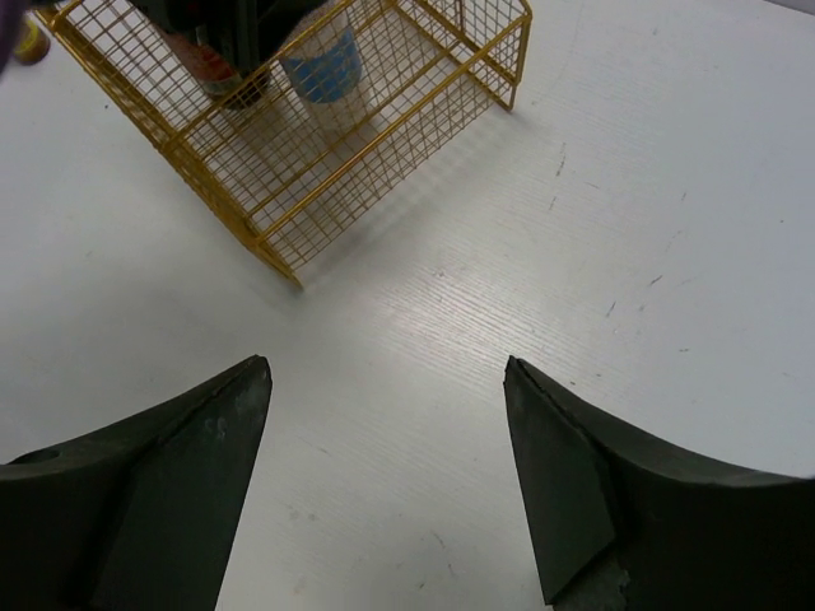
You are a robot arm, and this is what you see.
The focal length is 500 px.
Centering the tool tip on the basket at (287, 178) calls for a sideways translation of 11 cm left.
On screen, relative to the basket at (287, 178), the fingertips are lower.
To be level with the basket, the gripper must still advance 31 cm.
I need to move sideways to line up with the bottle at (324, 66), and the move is 6 cm left.
